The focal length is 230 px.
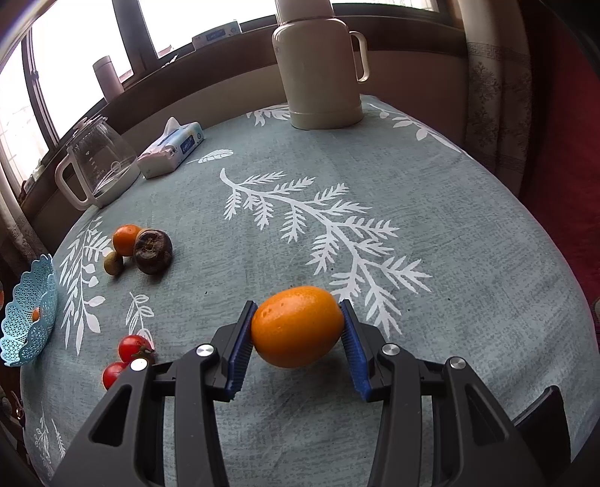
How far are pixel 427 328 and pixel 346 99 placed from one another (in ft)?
1.080

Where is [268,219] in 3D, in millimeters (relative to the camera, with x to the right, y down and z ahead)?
(-26, -24, 201)

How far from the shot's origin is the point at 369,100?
1.286 ft

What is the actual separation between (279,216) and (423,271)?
4.94 inches

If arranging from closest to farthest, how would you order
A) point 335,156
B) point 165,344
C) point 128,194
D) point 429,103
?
point 165,344 → point 335,156 → point 128,194 → point 429,103

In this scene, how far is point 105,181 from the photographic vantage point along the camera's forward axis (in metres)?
0.368

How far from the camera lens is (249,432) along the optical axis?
0.306ft

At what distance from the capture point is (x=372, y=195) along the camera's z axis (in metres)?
0.195

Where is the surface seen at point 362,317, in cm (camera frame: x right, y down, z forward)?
(3.8, 4.1, 12.8)

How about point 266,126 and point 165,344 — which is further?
point 266,126

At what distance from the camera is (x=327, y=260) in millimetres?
161

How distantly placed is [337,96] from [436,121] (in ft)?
1.866

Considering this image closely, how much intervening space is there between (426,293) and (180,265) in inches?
7.82

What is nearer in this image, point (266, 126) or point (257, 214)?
point (257, 214)

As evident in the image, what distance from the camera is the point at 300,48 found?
0.762ft

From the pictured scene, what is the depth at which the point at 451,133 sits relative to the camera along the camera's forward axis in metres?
0.638

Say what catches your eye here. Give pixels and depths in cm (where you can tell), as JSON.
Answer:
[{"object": "leaf-print cloth", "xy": [375, 187], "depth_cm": 20.1}, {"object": "basket", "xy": [26, 330]}, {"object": "cream thermos jug", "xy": [319, 67], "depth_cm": 25.4}, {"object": "dark brown fruit", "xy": [153, 251], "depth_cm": 18.5}, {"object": "mandarin", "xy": [126, 240], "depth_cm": 20.4}, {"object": "smooth orange fruit", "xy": [297, 327], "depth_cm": 8.9}]

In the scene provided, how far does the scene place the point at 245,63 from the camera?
1.434 feet
